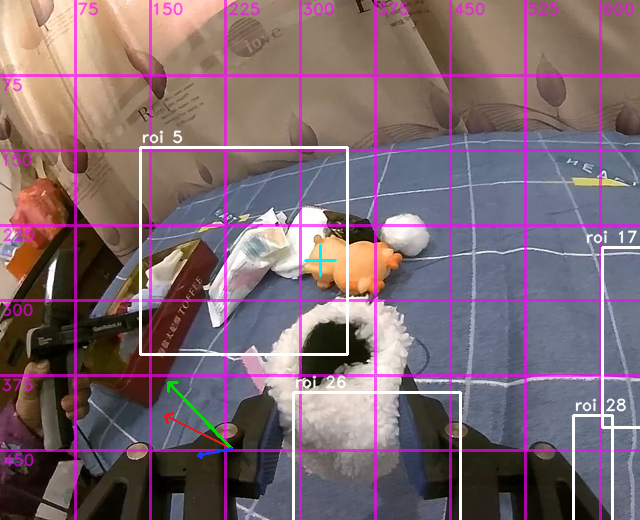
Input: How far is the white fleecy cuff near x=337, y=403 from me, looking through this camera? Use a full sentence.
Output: The white fleecy cuff near x=337, y=403 appears at a camera distance of 0.097 meters.
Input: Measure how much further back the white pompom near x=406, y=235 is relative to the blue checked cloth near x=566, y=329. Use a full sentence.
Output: With the blue checked cloth near x=566, y=329 set to zero depth, the white pompom near x=406, y=235 sits at 0.101 meters.
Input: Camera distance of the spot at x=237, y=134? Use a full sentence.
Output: The z-distance from the camera to the spot at x=237, y=134 is 0.581 meters.
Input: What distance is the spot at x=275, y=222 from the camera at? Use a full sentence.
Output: In camera coordinates, the spot at x=275, y=222 has a depth of 0.339 meters.
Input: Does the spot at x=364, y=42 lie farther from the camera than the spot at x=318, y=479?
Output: Yes.
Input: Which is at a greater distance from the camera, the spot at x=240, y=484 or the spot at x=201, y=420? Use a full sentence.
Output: Comparing the spot at x=201, y=420 and the spot at x=240, y=484, the more distant object is the spot at x=201, y=420.
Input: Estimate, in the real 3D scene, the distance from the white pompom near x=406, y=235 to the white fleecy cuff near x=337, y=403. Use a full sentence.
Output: A straight line from the white pompom near x=406, y=235 to the white fleecy cuff near x=337, y=403 would be 0.197 meters long.
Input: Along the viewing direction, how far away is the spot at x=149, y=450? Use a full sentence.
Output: From where the picture was taken, the spot at x=149, y=450 is about 0.064 meters away.
